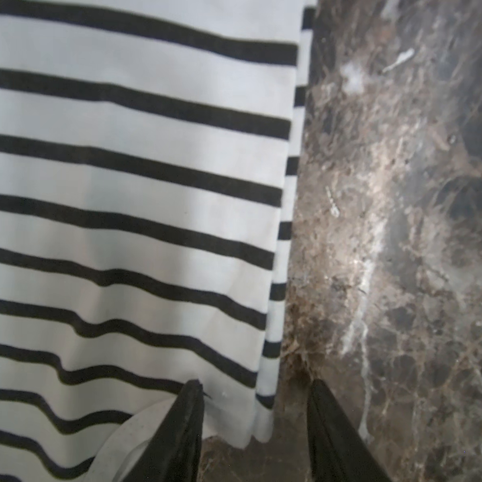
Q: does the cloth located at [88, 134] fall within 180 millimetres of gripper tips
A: yep
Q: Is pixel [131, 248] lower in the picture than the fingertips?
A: nope
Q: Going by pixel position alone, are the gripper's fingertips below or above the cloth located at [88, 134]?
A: below
